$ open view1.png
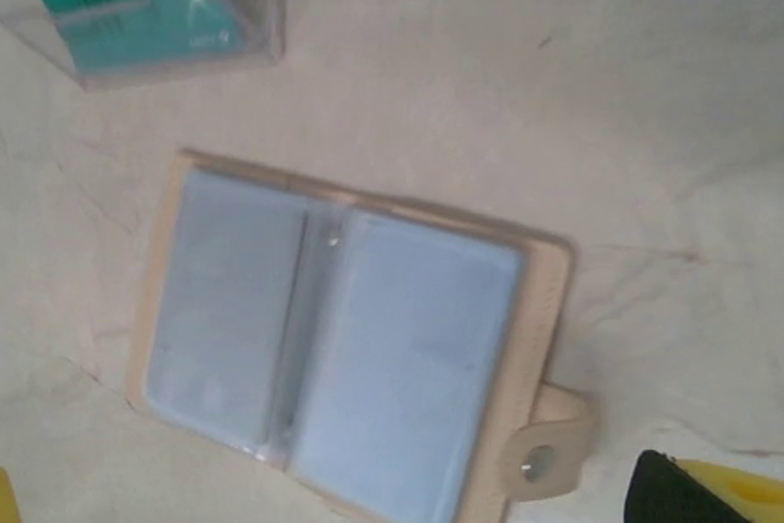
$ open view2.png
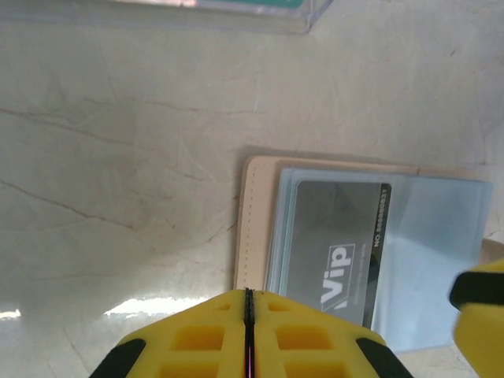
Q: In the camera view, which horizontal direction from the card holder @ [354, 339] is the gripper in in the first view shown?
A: Left.
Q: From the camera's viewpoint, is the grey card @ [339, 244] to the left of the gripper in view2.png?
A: Nope.
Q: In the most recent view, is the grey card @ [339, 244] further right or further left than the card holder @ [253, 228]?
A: Right.
